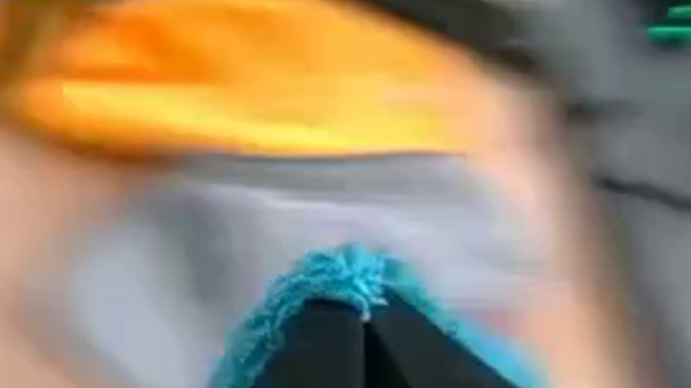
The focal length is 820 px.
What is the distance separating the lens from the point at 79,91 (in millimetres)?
430

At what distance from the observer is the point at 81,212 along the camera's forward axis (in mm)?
403

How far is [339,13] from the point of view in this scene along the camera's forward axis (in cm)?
63.9

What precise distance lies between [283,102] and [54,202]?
0.18 meters

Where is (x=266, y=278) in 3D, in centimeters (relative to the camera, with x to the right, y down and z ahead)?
(-4.5, 4.7, 45.1)

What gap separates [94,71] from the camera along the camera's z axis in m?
0.45

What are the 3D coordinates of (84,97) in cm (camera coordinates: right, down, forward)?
(-14.1, -5.2, 43.1)

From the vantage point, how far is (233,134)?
0.48 m

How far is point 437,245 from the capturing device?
0.56 metres

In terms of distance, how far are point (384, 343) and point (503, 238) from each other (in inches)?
20.74

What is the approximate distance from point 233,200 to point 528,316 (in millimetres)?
232

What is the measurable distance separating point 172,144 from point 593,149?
1.508 ft

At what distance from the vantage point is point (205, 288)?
42.3 centimetres

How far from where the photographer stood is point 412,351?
9.1cm

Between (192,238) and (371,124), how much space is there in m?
0.19

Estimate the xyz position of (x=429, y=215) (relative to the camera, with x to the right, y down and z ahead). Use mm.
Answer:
(56, 15, 573)

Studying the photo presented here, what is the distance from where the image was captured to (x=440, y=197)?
1.944 feet
